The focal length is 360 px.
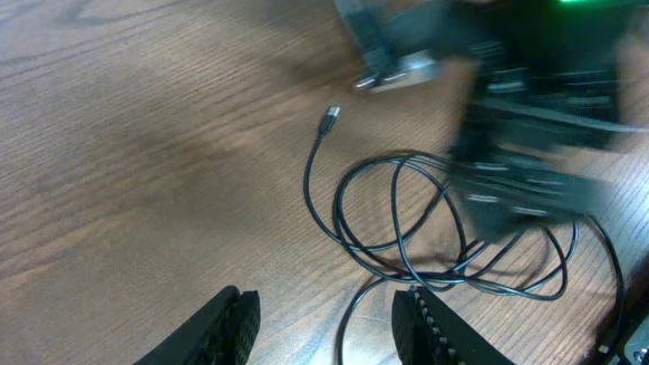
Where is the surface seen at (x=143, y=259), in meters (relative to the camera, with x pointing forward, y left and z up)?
(0.338, 0.169, -0.072)

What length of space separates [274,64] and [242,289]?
25.7 centimetres

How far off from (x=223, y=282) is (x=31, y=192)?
204 millimetres

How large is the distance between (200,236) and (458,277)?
0.861 ft

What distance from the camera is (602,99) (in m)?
0.152

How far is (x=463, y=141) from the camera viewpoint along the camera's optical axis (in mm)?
170

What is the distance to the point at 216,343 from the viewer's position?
0.213 ft

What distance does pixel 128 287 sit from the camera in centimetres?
32.8

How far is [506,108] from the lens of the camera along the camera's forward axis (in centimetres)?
15.9

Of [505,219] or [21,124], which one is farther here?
[21,124]

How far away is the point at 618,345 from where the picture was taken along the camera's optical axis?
34.7 centimetres

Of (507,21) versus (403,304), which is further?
(507,21)

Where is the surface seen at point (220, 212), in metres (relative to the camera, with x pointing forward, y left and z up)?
(0.362, 0.104, -0.030)

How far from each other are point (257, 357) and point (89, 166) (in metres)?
0.247

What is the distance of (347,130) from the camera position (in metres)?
0.412

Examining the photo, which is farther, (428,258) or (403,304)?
(428,258)

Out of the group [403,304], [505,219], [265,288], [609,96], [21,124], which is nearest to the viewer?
[403,304]

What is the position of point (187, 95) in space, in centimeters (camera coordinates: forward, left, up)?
(40.1, 15.1, 9.6)

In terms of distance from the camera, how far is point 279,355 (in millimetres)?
326

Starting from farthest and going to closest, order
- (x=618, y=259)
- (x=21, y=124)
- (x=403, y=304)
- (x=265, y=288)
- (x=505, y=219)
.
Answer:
1. (x=618, y=259)
2. (x=21, y=124)
3. (x=265, y=288)
4. (x=505, y=219)
5. (x=403, y=304)

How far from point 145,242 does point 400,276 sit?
250 mm

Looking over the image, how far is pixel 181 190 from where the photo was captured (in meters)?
0.364

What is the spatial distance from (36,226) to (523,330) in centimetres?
48.2
